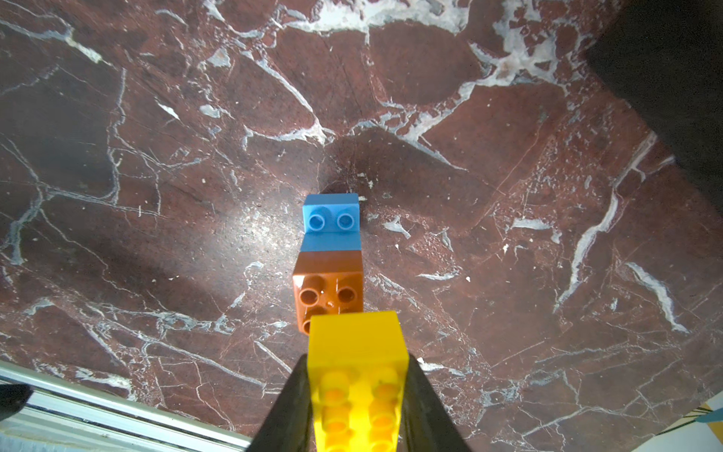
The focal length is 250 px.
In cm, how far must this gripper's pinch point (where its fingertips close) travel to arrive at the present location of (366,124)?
14.3

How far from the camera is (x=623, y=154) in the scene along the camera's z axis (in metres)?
0.194

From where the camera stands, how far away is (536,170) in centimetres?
19.7

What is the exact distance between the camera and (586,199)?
0.207m

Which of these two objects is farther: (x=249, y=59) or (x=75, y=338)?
(x=75, y=338)

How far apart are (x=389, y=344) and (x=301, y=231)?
0.141 meters

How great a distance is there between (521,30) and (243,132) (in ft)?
0.638

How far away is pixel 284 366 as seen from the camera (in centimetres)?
26.5

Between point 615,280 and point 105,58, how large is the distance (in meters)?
0.438

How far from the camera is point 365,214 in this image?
8.09 inches

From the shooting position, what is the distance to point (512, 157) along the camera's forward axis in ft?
0.630

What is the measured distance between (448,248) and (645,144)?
16.2 centimetres

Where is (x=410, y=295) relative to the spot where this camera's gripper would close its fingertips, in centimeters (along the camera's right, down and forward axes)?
(5.0, 1.3, 14.1)

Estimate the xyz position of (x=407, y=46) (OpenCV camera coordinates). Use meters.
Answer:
(0.034, -0.106, 0.164)

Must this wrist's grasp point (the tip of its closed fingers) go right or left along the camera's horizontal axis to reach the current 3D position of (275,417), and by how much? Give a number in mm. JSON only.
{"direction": "left", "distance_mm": 22}

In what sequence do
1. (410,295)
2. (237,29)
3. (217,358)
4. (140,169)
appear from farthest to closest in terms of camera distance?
(217,358) → (410,295) → (140,169) → (237,29)

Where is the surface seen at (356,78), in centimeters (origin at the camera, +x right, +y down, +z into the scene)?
(0.1, -8.9, 17.0)

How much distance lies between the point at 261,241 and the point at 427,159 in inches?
5.76

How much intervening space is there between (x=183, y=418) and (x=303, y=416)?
1.050ft

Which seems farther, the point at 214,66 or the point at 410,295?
the point at 410,295

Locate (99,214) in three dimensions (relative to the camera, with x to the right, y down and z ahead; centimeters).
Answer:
(-20.0, -0.6, 19.8)

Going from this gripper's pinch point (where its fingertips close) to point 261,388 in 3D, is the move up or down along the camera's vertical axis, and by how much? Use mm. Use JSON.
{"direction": "down", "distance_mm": 118}

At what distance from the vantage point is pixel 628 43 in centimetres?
16.4

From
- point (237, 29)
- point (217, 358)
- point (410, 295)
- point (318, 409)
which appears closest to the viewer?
point (318, 409)

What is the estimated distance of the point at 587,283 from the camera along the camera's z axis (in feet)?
0.783

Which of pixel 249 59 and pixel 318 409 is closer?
pixel 318 409

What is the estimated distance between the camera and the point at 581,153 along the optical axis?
0.193 metres
